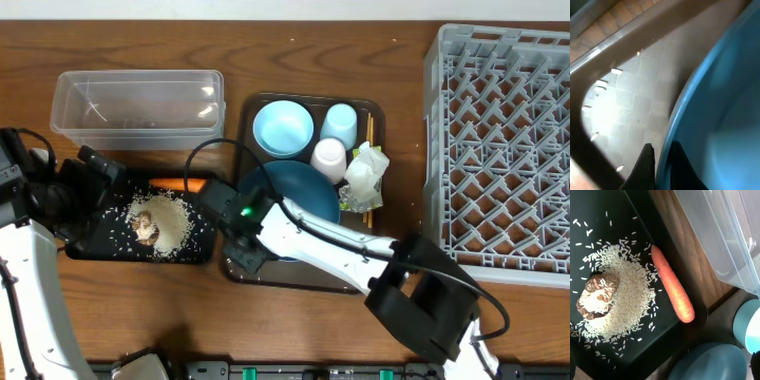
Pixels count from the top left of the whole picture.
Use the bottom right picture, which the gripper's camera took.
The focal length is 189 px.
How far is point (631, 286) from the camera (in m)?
0.267
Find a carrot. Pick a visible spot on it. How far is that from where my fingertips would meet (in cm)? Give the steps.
Where the fingertips would meet: pixel (662, 360), depth ≈ 9.5 cm
Carrot: pixel (672, 292), depth ≈ 28.4 cm
Ahead = object depth - fingertip depth = 28.4 - 9.5 = 18.9 cm
Right of the fingertips ≈ 1.3 cm
Down from the fingertips ≈ -3.6 cm
Straight-line distance = √(ahead² + right² + down²) = √(18.9² + 1.3² + (-3.6)²) = 19.3 cm
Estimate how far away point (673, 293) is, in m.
0.285
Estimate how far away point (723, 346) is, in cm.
33.3
